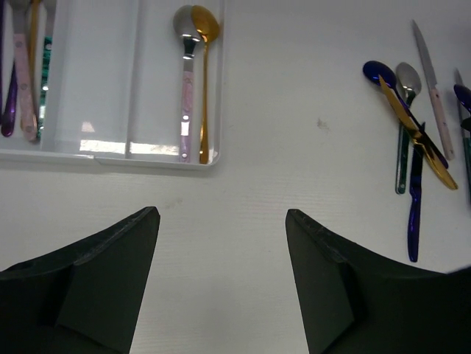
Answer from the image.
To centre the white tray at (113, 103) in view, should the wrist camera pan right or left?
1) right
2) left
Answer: 2
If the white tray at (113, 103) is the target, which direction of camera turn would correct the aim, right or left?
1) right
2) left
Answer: 2
